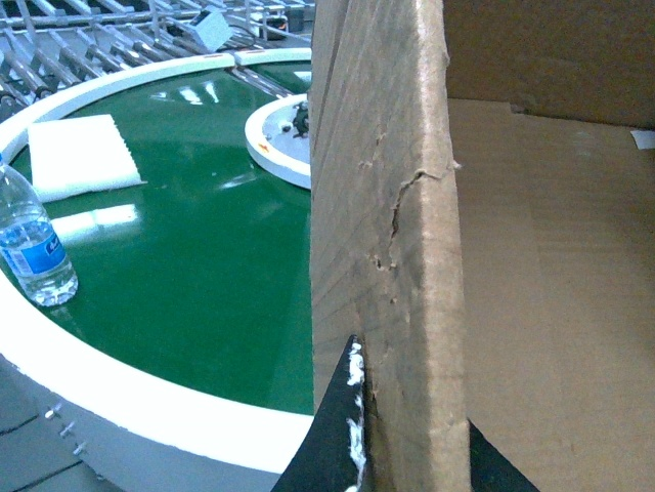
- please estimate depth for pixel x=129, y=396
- It's about 426 mm away.
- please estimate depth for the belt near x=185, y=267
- It's about 641 mm away.
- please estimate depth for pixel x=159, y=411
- It's about 414 mm away.
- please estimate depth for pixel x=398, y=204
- It's about 69 mm away.
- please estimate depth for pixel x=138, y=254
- It's about 654 mm away.
